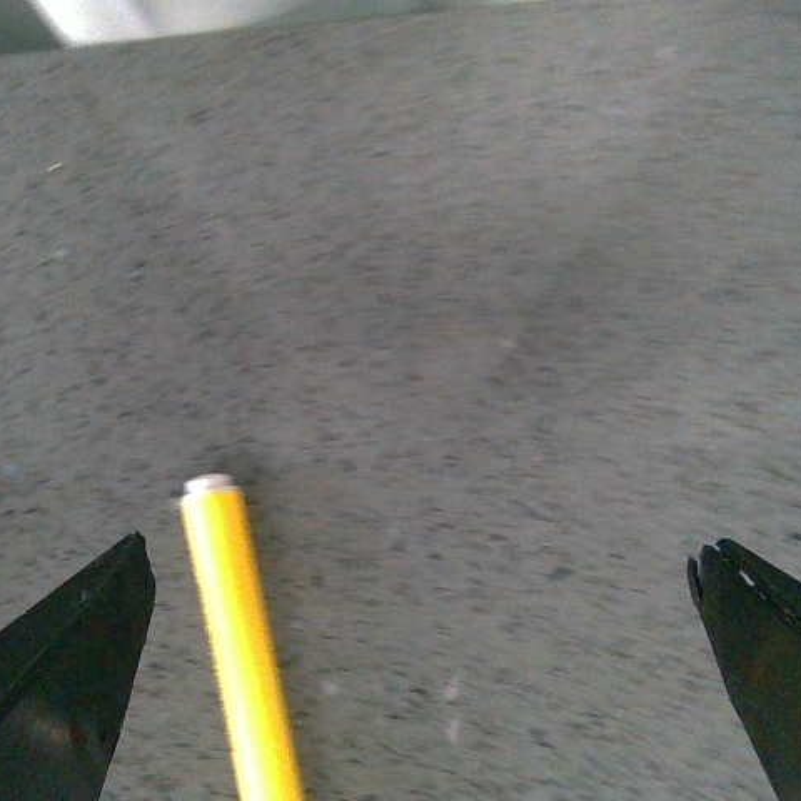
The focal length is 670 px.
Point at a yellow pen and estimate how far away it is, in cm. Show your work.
Location: (214, 504)
Endpoints: (210, 646), (269, 634)
Size in pixels = sqrt((269 - 210)^2 + (646 - 634)^2) = 60 px
True size ≈ 1.6 cm
Depth = focal length * true size / size in pixels = 670 * 1.6 / 60 = 17.9 cm
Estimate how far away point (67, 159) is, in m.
0.230
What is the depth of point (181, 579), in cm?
19.6
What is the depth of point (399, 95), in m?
0.223
